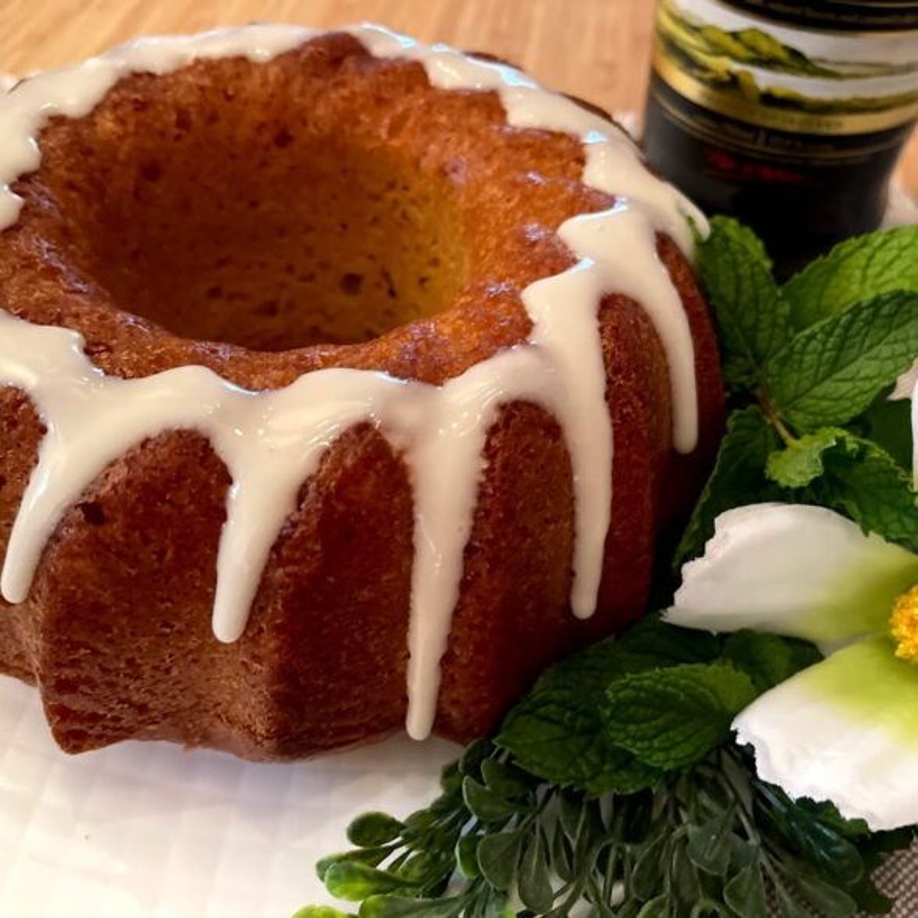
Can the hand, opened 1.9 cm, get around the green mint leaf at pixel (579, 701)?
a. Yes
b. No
b

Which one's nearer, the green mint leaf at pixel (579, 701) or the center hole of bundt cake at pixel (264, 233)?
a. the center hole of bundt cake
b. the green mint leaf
b

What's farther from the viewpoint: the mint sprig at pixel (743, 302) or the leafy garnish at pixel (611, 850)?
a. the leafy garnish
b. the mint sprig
b

